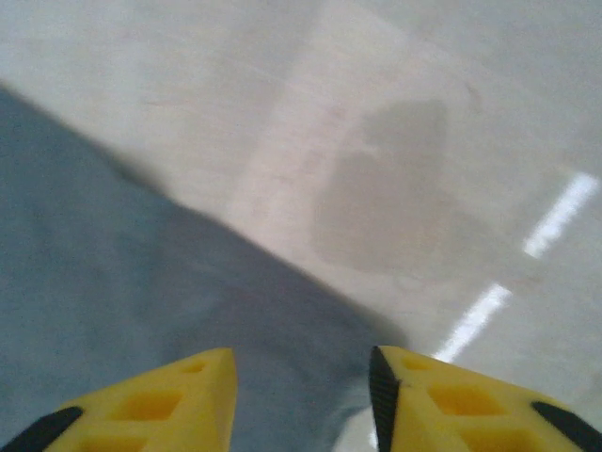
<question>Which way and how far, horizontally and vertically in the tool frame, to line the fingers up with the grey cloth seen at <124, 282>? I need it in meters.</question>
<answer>Shift 0.088 meters left and 0.034 meters down.</answer>
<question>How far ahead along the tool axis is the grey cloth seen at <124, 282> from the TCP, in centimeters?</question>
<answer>Looks like 8.5 centimeters.</answer>
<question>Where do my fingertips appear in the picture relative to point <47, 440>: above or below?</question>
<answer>In the picture, the fingertips are above point <47, 440>.</answer>
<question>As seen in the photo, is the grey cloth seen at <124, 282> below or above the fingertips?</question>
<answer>In the photo, the grey cloth seen at <124, 282> is above the fingertips.</answer>
